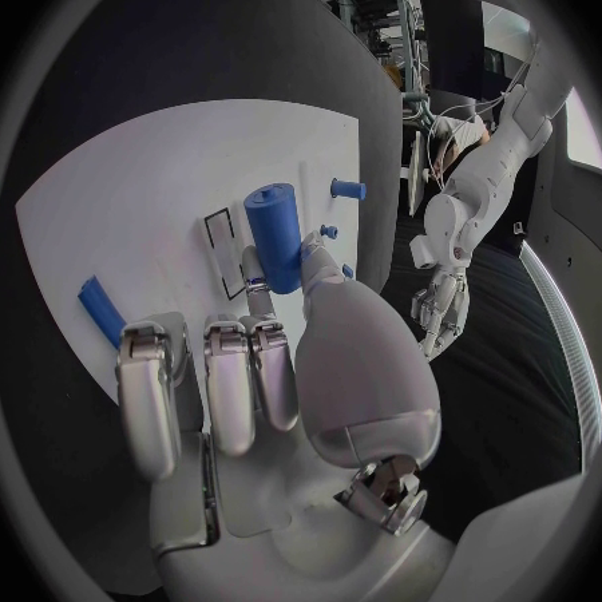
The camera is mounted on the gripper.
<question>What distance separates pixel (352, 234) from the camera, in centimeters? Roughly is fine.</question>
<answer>32cm.</answer>
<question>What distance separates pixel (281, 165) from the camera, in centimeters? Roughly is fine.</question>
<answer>16cm.</answer>
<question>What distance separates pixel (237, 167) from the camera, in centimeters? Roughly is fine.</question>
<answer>13cm.</answer>
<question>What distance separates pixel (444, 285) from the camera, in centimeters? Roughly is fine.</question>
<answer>26cm.</answer>
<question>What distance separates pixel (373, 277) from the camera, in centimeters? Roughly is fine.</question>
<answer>54cm.</answer>
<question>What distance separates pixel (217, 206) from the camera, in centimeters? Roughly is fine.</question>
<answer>12cm.</answer>
